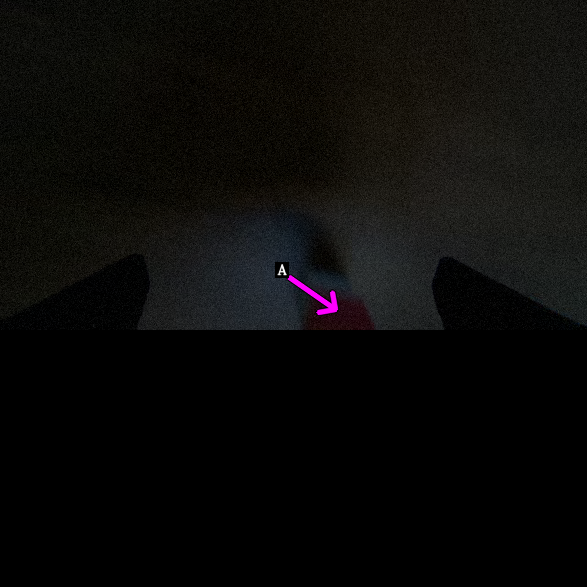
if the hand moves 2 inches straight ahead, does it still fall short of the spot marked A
no

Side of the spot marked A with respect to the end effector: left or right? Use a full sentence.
For alignment with the spot marked A, the direction of travel is right.

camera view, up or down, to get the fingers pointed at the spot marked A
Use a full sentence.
Going by the hand-eye camera, the hand must shift toward the spot marked A down.

